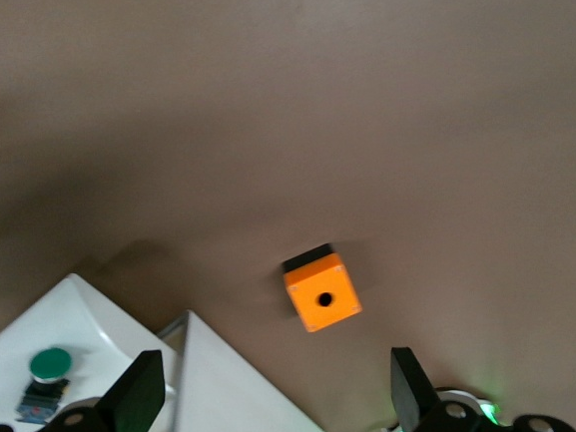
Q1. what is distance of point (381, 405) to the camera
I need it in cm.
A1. approx. 65.8 cm

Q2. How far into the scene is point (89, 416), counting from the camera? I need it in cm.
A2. approx. 10.8 cm

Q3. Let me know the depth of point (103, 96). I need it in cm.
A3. approx. 42.1 cm

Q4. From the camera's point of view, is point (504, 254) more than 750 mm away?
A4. no

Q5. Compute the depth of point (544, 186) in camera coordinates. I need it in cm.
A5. approx. 53.7 cm

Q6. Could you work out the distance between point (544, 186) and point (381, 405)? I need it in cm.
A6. approx. 44.1 cm

